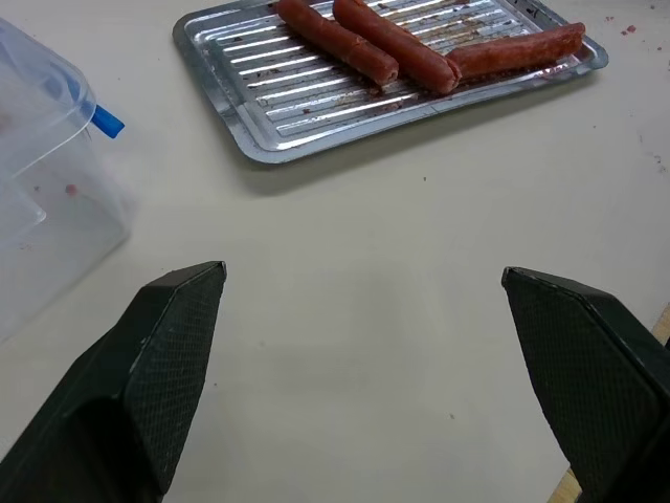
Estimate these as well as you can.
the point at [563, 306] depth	0.078 m.
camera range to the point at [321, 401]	0.137 m.
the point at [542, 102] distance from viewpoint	0.231 m.
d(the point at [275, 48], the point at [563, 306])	0.237 m.
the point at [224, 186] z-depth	0.188 m.
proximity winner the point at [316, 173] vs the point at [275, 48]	The point at [316, 173].
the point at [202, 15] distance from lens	0.266 m.
